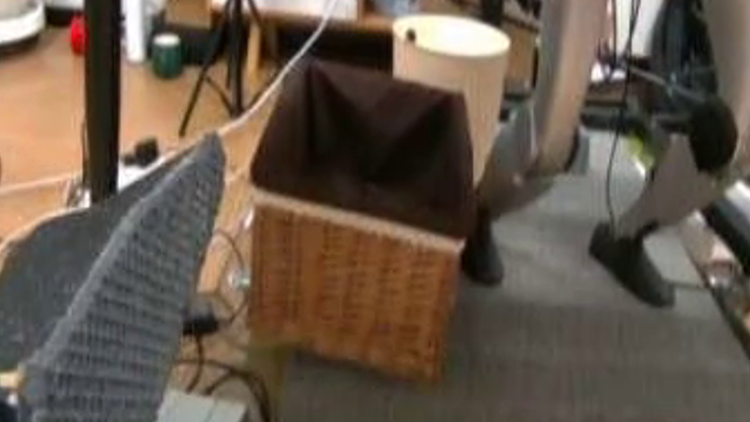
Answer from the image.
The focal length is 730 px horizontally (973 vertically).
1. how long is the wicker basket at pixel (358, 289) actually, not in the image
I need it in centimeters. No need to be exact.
It measures roughly 29 cm.
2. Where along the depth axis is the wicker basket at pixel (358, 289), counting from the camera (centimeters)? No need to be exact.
I'd say 105 cm.
